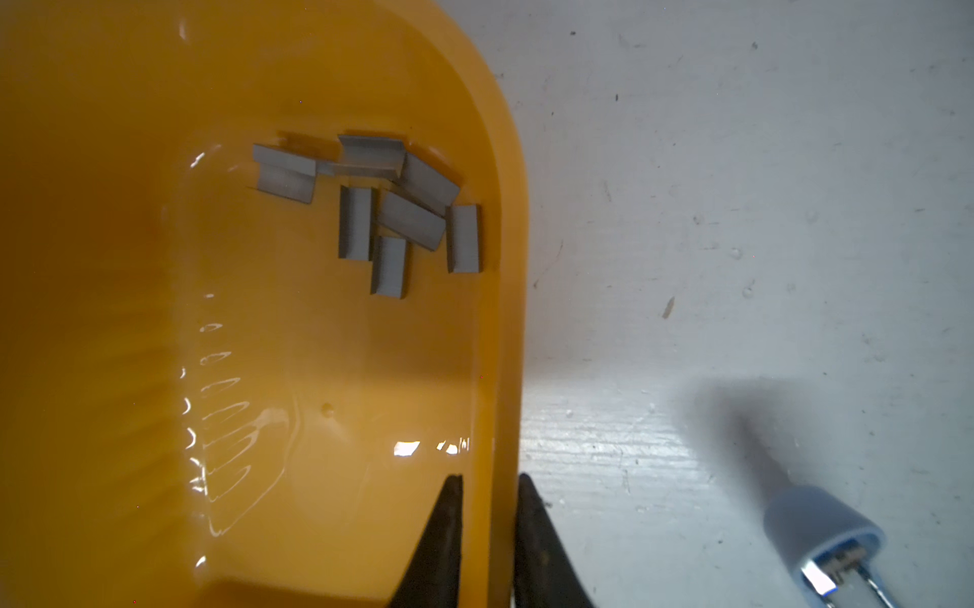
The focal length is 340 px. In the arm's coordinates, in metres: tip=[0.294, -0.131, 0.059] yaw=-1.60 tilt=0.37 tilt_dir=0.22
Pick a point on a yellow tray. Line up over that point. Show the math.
Yellow tray: pixel (218, 387)
Spot straight below the gripper: (482, 494)
Error right in the image ≈ -0.121 m
Error up in the image ≈ 0.008 m
Image right, in the arm's axes = (cos(yaw), sin(yaw)) = (cos(-1.60), sin(-1.60)) = (-0.029, -1.000)
Image up, in the arm's axes = (-sin(yaw), cos(yaw)) = (1.000, -0.029)
Move = error right × image right + error up × image up = -0.121 × (-0.029, -1.000) + 0.008 × (1.000, -0.029) = (0.012, 0.121) m
Target = tip + move = (0.294, -0.131) + (0.012, 0.121) = (0.306, -0.010) m
Distance to move = √(0.012² + 0.121²) = 0.122 m
Lined up already (within 0.02 m)? 0.122 ≥ 0.02, so no
